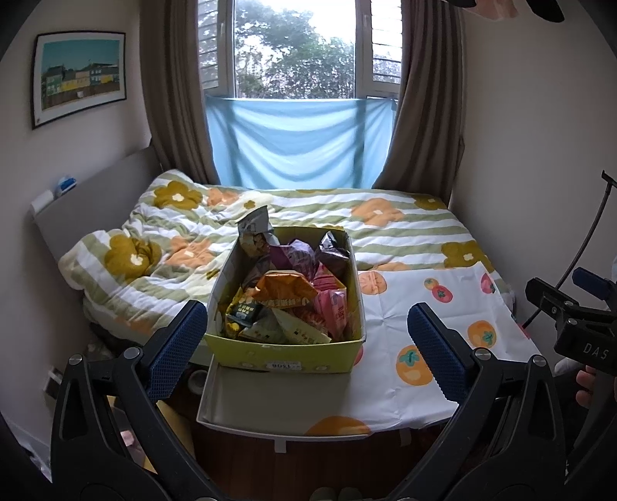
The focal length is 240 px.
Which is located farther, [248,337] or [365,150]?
[365,150]

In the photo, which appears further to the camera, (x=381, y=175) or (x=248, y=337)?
(x=381, y=175)

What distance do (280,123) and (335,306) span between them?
1.495m

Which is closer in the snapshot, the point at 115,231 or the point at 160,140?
the point at 115,231

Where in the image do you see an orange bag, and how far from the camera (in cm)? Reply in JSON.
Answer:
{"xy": [284, 289], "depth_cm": 38.6}

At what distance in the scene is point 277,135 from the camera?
5.209 ft

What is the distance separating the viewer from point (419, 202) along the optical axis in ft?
4.789

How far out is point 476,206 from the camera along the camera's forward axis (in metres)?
1.248

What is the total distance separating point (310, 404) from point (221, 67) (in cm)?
190.3

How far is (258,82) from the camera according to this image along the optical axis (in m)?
1.413

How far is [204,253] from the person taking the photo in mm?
1057

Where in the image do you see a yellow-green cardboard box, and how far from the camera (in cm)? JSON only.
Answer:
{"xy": [285, 353], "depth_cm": 34.5}

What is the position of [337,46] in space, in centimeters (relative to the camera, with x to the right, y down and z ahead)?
(20.4, -135.8, 126.0)

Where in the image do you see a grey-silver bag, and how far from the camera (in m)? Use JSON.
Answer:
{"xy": [255, 231], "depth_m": 0.513}

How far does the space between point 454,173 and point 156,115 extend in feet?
7.254

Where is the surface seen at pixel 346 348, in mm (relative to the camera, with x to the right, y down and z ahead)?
(59, 172, 342)

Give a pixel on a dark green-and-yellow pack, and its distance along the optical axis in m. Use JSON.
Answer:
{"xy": [241, 312], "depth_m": 0.417}

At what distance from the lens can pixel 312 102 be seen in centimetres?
147.6

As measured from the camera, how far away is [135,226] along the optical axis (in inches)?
40.04

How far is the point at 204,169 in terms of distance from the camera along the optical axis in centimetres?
162.3

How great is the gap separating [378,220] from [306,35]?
4.587 feet
